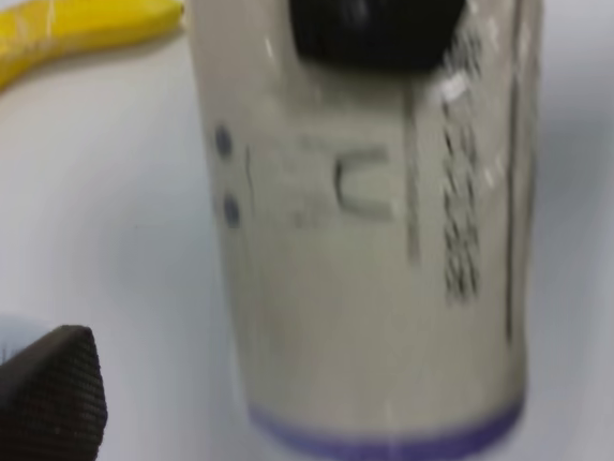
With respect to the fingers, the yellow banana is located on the left.
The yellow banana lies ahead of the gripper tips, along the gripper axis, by 28.8cm.
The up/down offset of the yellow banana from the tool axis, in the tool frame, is 1.9cm up.
